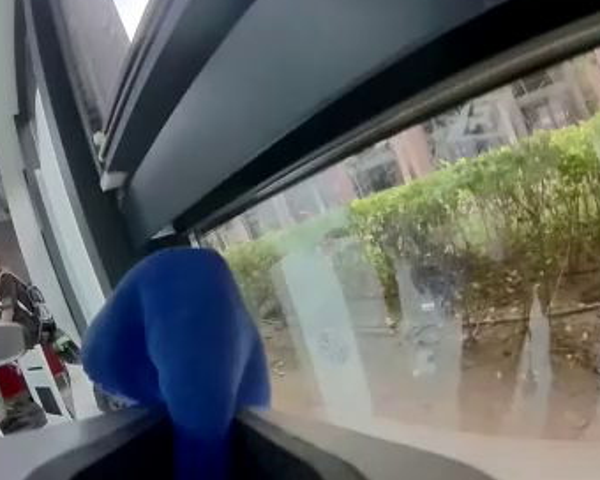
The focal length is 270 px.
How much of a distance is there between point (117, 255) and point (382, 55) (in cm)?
28.8

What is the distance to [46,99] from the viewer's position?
0.224 meters

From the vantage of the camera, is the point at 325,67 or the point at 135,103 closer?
the point at 325,67

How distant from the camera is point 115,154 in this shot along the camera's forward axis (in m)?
0.196

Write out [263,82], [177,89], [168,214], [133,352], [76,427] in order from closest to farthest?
[76,427]
[133,352]
[263,82]
[177,89]
[168,214]

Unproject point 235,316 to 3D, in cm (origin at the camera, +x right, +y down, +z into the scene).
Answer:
(-2.4, 2.9, 9.7)

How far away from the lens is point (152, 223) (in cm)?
22.1

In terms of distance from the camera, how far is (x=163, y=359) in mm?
79

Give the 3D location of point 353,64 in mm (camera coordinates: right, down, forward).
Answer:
(23, -64, 95)

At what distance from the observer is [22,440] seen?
3.3 cm

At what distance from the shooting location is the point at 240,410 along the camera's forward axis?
3.25 inches

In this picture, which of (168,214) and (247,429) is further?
(168,214)

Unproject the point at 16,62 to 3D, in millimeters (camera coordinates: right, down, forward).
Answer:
(-1560, -1202, 877)

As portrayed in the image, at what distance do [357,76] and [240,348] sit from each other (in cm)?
10.9

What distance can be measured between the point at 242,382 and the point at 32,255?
292.0 cm

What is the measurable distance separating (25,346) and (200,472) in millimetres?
138

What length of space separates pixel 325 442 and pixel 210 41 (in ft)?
0.594

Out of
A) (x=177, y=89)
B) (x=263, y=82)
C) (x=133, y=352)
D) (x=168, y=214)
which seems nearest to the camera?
(x=133, y=352)

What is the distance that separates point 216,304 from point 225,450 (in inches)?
2.12

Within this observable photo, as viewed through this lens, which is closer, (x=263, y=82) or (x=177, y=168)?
(x=263, y=82)

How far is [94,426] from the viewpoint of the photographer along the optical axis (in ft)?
0.170

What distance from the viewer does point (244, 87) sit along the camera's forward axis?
0.123 metres

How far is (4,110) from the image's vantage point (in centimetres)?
107.2
